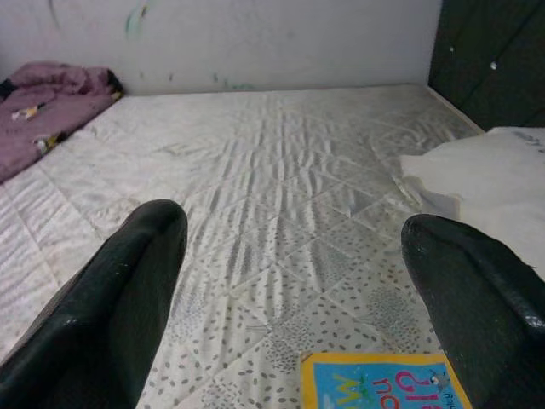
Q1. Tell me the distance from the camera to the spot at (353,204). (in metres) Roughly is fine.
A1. 0.73 meters from the camera.

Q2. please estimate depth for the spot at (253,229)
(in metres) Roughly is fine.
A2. About 0.67 meters from the camera.

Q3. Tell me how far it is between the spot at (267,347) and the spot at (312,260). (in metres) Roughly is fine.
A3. Roughly 0.18 meters in a straight line.

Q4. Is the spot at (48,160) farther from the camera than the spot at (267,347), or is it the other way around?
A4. That's the spot at (48,160).

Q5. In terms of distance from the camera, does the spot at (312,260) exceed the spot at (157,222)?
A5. yes

